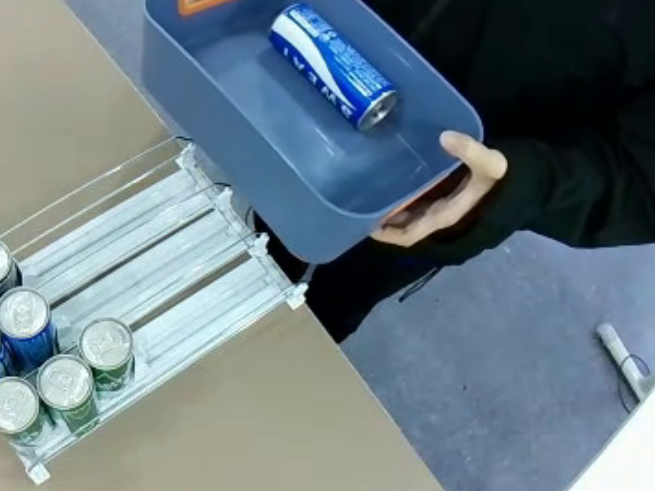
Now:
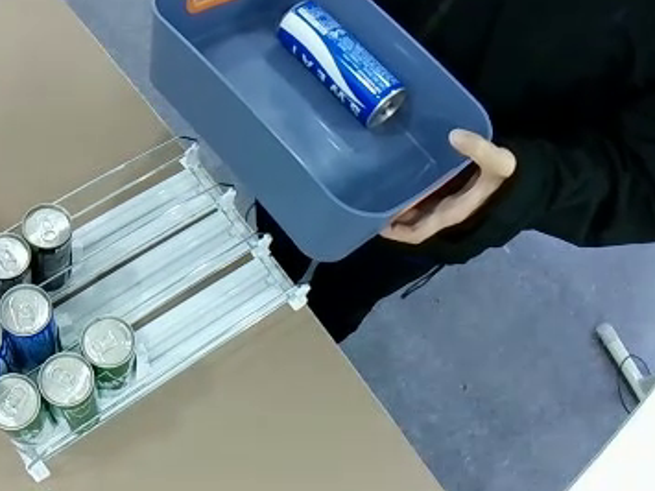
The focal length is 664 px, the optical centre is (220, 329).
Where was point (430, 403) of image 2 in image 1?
[430, 403]
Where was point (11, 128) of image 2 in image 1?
[10, 129]
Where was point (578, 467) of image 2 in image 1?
[578, 467]
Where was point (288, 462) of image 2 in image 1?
[287, 463]
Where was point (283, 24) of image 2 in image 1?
[274, 27]
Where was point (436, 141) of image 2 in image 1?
[427, 143]
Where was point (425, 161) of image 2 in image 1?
[416, 163]
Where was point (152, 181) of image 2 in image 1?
[148, 182]
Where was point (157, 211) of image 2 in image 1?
[154, 211]
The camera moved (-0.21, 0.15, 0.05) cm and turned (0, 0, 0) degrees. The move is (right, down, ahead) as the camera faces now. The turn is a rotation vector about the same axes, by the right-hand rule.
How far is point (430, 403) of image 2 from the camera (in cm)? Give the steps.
Same point in image 1: (430, 403)
Lens distortion: too large to triangulate
Estimated depth ≈ 178.1 cm
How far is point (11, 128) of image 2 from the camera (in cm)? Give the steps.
Same point in image 1: (10, 129)
Lens distortion: too large to triangulate
Estimated depth ≈ 82.4 cm
